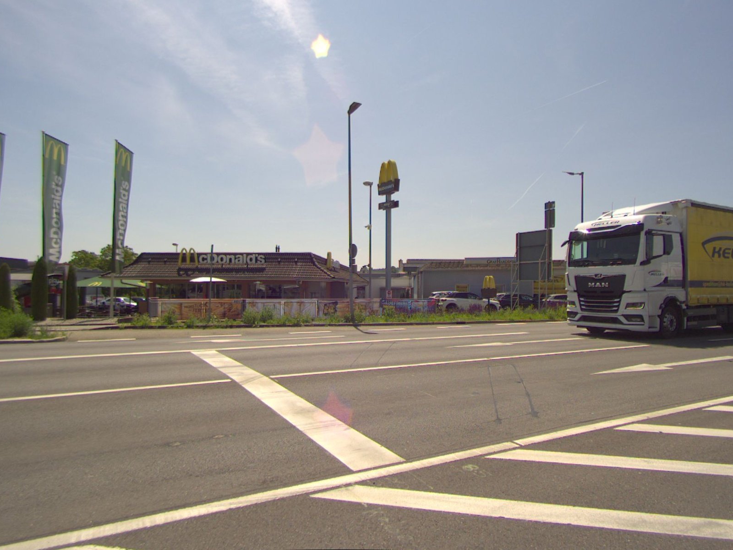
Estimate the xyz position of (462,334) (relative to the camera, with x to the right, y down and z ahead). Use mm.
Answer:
(3052, 1826, 14646)

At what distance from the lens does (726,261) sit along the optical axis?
50.4 feet

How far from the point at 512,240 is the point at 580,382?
60.5 ft

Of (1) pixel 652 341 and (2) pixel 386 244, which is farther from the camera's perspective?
(2) pixel 386 244

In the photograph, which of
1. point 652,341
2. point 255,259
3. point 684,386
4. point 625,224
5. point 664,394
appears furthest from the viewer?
point 255,259

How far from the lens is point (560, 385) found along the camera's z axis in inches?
275

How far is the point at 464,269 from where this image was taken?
134ft

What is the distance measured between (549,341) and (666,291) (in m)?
3.99

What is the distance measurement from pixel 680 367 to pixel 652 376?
1.30m

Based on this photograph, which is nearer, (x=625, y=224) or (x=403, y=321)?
(x=625, y=224)

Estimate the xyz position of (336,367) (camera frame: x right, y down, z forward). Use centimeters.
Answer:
(-55, 160, 805)

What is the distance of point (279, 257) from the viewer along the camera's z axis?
31.2m

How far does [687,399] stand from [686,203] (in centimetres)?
1027

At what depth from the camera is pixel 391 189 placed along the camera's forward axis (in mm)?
44038

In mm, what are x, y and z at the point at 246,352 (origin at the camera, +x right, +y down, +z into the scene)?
(-2712, 1676, 10045)

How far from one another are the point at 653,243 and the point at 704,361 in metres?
4.51

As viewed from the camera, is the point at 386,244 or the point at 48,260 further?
the point at 386,244

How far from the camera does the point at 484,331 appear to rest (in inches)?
624

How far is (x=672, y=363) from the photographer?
29.8ft

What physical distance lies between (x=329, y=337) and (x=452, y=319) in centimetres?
756

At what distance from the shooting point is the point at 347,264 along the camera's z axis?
19066 mm

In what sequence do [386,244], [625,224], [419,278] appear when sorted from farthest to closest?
[386,244] → [419,278] → [625,224]

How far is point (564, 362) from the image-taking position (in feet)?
29.5
